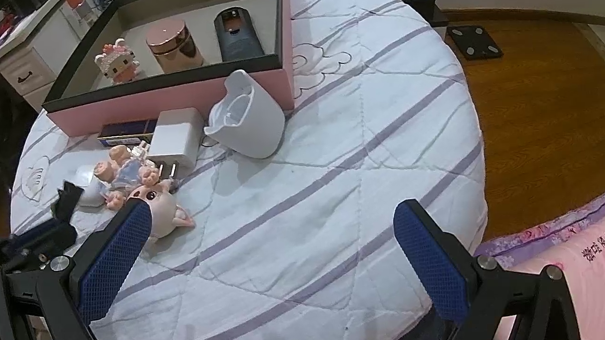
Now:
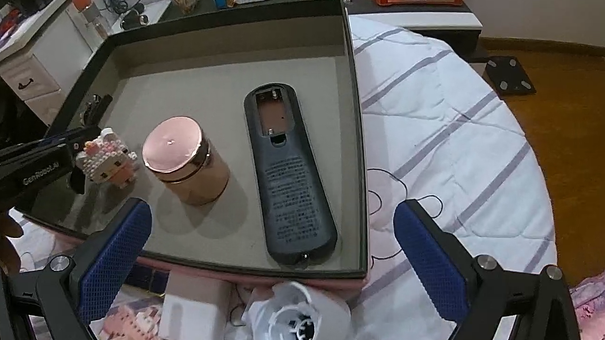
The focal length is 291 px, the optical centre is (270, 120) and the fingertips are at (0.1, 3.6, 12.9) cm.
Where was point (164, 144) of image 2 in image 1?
[159, 31]
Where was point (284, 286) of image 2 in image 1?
[231, 77]
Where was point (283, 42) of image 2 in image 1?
out of view
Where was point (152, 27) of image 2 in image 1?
out of view
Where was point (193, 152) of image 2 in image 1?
[177, 32]
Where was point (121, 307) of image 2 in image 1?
[121, 146]
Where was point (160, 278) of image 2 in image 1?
[151, 124]
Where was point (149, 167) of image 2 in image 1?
[149, 46]
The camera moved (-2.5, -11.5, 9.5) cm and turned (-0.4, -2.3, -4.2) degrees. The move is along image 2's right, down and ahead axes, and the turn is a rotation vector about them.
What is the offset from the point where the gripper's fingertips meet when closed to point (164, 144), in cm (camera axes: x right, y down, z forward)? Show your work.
Match in image 1: (159, 31)
Lens distortion: too large to triangulate
Depth by eye ≈ 18.4 cm
Right of the camera ≈ -7.0 cm
Down from the camera ≈ 1.6 cm
Offset = (right, down, depth) - fingertips = (-7.0, 1.6, 18.4) - (0.1, 3.6, 12.9) = (-7.1, -2.0, 5.5) cm
Would the fingertips close on that exact spot? no
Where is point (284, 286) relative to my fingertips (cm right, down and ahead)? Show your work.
Match in image 1: (231, 77)
Lens distortion: too large to triangulate
Depth by eye ≈ 12.3 cm
Right of the camera ≈ 0.7 cm
Down from the camera ≈ 8.0 cm
Offset = (right, down, depth) - fingertips = (0.7, 8.0, 12.3) - (0.1, 3.6, 12.9) = (0.6, 4.4, -0.6) cm
Would the fingertips close on that exact spot? no
